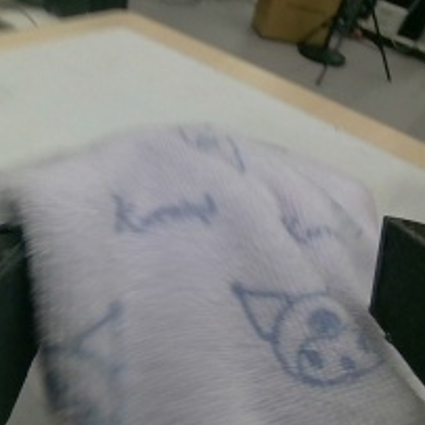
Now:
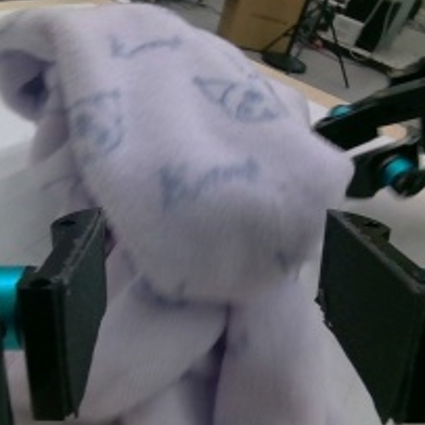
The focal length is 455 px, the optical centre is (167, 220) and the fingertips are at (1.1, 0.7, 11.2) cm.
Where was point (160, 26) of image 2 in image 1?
[187, 173]
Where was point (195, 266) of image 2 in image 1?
out of view
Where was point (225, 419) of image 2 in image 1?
out of view
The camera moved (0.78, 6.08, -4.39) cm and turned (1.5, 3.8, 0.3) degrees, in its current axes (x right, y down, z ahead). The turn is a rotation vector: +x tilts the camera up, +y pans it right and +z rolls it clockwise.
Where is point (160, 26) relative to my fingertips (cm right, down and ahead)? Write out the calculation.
Same point in image 1: (187, 173)
Lens distortion: small
Without the rotation = (187, 173) rotated by (-1.5, -3.8, -0.3) degrees = (157, 185)
Disparity in y = 185 - 26 = 159 px
Pixels from centre = 185 - 220 = -35 px
Depth = (focal length * move down - pixels from centre * move ahead) / disparity = (455 * 6.08 - (-35) * (-4.39)) / 159 = (2766.4 - 153.65) / 159 = 2612.75 / 159 = 16.4 cm
Right of the camera = (x - centre x) * depth / focal length = (160 - 167) * 16.4 / 455 = -0.3 cm
Down from the camera = (y - centre y) * depth / focal length = (26 - 220) * 16.4 / 455 = -7.0 cm
From the fingertips = (right, down, depth) - fingertips = (-0.3, -7.0, 16.4) - (1.1, 0.7, 11.2) = (-1.4, -7.7, 5.2) cm
Would closing now pinch that exact spot? no
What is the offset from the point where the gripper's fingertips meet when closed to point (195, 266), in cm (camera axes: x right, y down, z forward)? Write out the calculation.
Same point in image 1: out of view, so can't triangulate
Estimated depth ~ 12.8 cm
Right of the camera = (x - centre x) * depth / focal length = (195 - 167) * 12.8 / 455 = 0.8 cm
Down from the camera = (y - centre y) * depth / focal length = (266 - 220) * 12.8 / 455 = 1.3 cm
From the fingertips = (right, down, depth) - fingertips = (0.8, 1.3, 12.8) - (1.1, 0.7, 11.2) = (-0.3, 0.6, 1.6) cm
Would closing now pinch that exact spot? maybe
